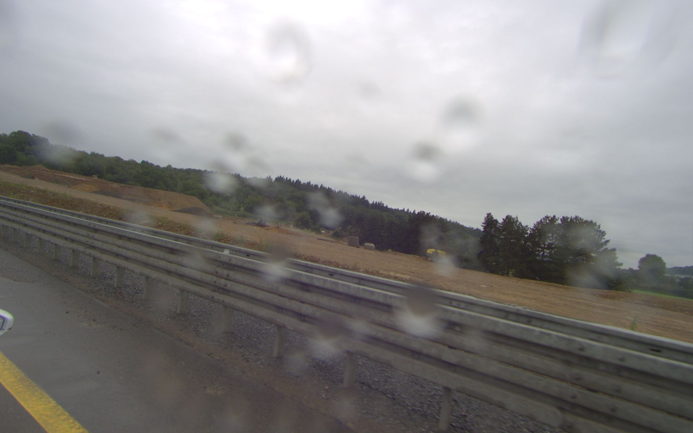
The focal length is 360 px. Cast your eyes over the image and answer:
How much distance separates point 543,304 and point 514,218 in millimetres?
75157

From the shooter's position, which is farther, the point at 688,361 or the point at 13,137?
the point at 13,137

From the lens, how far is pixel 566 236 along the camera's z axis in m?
74.2

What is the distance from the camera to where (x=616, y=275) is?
205 feet

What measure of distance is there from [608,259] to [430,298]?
70288 mm

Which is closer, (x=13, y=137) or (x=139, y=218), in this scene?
(x=139, y=218)

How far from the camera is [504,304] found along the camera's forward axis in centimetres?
895

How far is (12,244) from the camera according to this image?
9135mm

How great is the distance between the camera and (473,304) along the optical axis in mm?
9174

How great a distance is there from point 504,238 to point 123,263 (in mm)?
82944

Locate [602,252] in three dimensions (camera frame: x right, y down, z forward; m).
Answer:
(44.92, 4.40, 62.90)

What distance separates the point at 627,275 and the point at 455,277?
71259mm

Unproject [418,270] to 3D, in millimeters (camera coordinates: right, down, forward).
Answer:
(2958, 1794, 15018)

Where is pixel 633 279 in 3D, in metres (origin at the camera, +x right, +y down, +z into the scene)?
(52.56, 9.49, 65.51)

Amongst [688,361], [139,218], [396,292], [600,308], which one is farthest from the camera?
[139,218]

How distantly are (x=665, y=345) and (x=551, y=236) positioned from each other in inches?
3086

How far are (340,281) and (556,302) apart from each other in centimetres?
725

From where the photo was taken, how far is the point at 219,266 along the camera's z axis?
467cm

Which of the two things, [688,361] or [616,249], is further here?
[616,249]

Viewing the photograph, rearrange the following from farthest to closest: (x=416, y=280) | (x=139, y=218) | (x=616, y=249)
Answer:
(x=616, y=249), (x=139, y=218), (x=416, y=280)

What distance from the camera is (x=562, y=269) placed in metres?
63.8

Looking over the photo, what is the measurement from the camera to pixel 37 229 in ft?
28.2

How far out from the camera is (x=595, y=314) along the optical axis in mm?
10639
